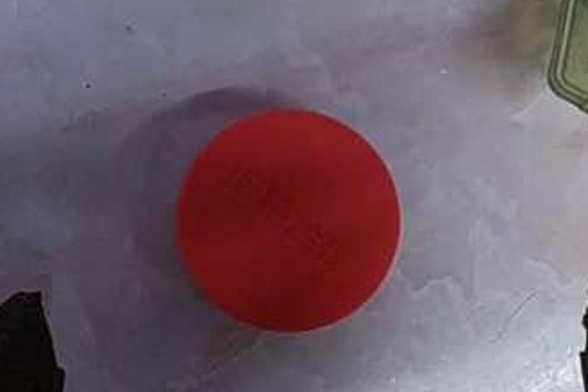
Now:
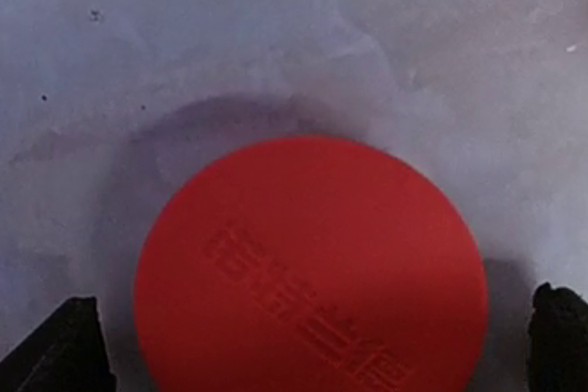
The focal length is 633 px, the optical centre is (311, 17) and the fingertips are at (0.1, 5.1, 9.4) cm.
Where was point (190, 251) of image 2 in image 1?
[217, 181]
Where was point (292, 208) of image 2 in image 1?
[282, 154]
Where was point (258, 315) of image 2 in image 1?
[259, 222]
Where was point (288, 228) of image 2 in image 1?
[280, 166]
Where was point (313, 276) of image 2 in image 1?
[295, 197]
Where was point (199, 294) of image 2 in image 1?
[222, 209]
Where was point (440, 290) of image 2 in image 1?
[374, 206]
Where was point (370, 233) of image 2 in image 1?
[331, 170]
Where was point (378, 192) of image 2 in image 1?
[335, 145]
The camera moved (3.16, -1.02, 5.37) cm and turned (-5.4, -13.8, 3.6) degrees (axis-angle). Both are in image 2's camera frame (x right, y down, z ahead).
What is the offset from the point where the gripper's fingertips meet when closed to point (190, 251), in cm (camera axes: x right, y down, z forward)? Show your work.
Match in image 1: (217, 181)
Lens distortion: large, but it mostly cancels out here
With the camera's turn undone = (217, 181) rotated by (5.4, 13.8, -3.6) degrees = (379, 119)
Shift in x = 379 - 190 = 189 px
Pixels from centre = 379 - 311 = 68 px
Depth = (focal length * move right - pixels from centre * move ahead) / shift = (633 * 3.16 - 68 * 5.37) / 189 = (2000.28 - 365.16) / 189 = 1635.12 / 189 = 8.7 cm
Right of the camera ~ -1.8 cm
Down from the camera ~ 3.4 cm
Offset = (right, down, depth) - fingertips = (-1.8, 3.4, 8.7) - (0.1, 5.1, 9.4) = (-1.9, -1.7, -0.7) cm
Between the fingers? no
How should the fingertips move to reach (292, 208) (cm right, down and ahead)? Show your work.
Match in image 1: (282, 154)
Lens distortion: small
With the camera's turn undone = (282, 154) rotated by (5.4, 13.8, -3.6) degrees = (442, 91)
Shift in x = 442 - 292 = 150 px
Pixels from centre = 442 - 311 = 131 px
Depth = (focal length * move right - pixels from centre * move ahead) / shift = (633 * 3.16 - 131 * 5.37) / 150 = (2000.28 - 703.47) / 150 = 1296.81 / 150 = 8.6 cm
Right of the camera = (x - centre x) * depth / focal length = (292 - 311) * 8.6 / 633 = -0.3 cm
Down from the camera = (y - centre y) * depth / focal length = (208 - 17) * 8.6 / 633 = 2.6 cm
Offset = (right, down, depth) - fingertips = (-0.3, 2.6, 8.6) - (0.1, 5.1, 9.4) = (-0.4, -2.5, -0.8) cm
Between the fingers? no
